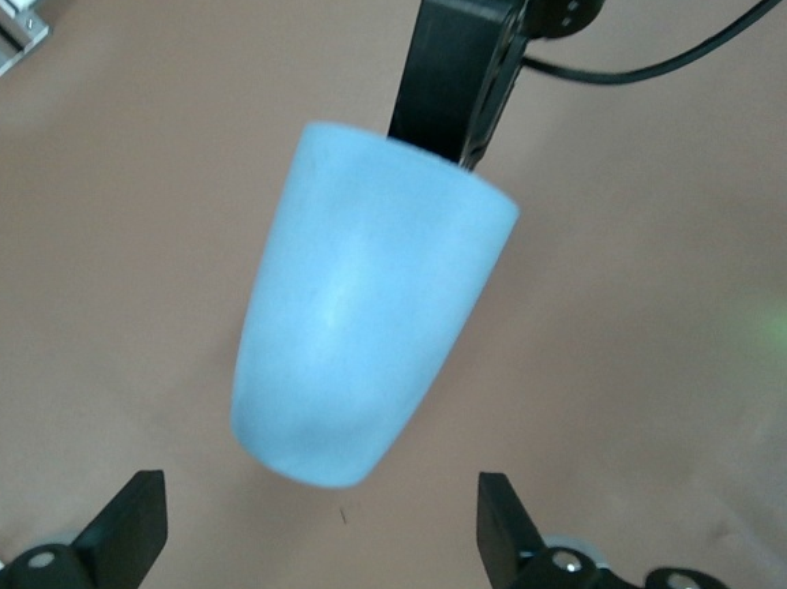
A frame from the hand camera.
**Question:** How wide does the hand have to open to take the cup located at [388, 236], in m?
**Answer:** Side to side, the width of the cup located at [388, 236] is about 0.079 m.

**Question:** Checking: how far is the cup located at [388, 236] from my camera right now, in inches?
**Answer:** The cup located at [388, 236] appears at a camera distance of 7.0 in.

